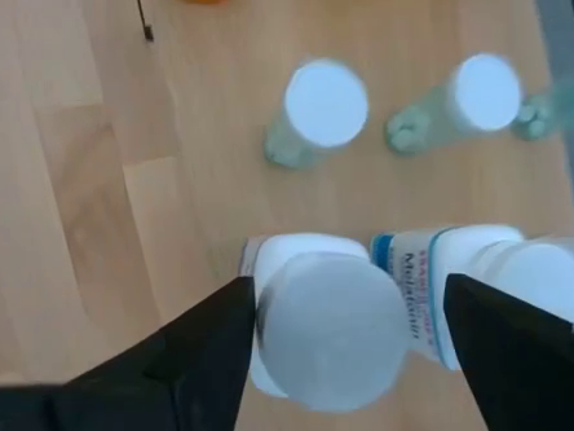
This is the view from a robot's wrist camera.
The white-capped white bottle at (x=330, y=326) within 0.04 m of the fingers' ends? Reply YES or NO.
YES
